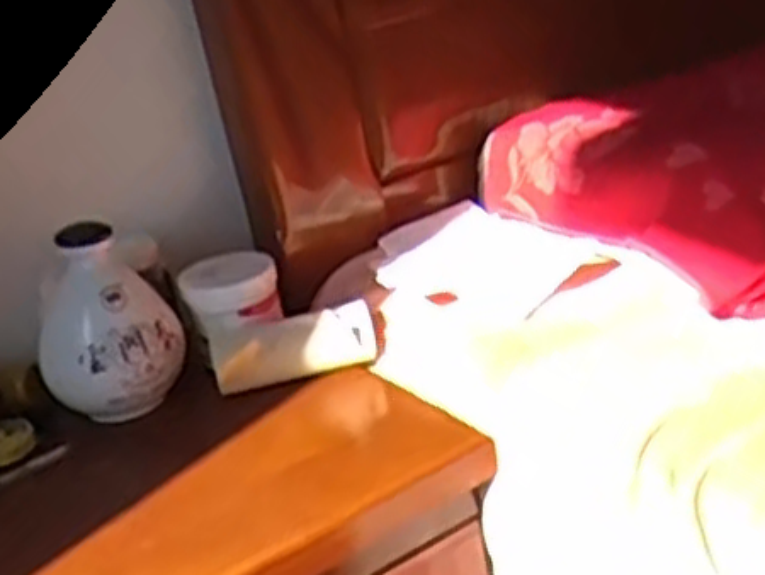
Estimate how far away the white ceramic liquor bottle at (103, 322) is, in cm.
90.6
